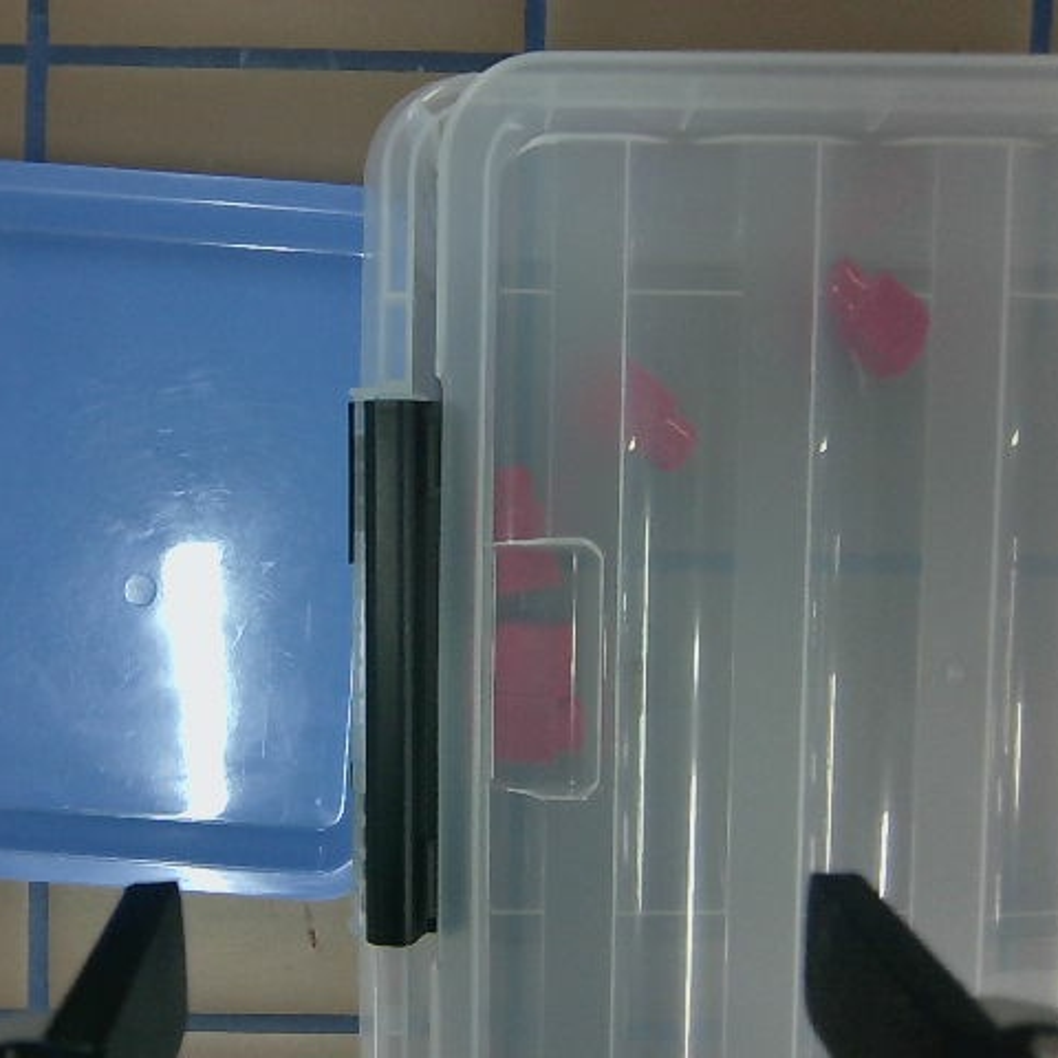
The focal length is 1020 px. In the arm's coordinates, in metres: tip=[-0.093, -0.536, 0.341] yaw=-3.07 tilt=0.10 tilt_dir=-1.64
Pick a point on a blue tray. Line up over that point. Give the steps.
Blue tray: pixel (91, 688)
Where the gripper would land: (445, 705)
Offset right in the picture: about -0.168 m
Offset up in the picture: about -0.020 m
Picture right, in the arm's axes = (cos(yaw), sin(yaw)) = (cos(-3.07), sin(-3.07)) = (-0.997, -0.072)
Picture up, in the arm's axes = (-sin(yaw), cos(yaw)) = (0.072, -0.997)
Move = offset right * picture right + offset up * picture up = -0.168 * (-0.997, -0.072) + (-0.020) * (0.072, -0.997) = (0.166, 0.032) m
Target = tip + move = (-0.093, -0.536) + (0.166, 0.032) = (0.073, -0.504) m
Length of the move = sqrt(0.166^2 + 0.032^2) = 0.169 m
Lined up before moving (within 0.02 m)? 0.169 >= 0.02, so no
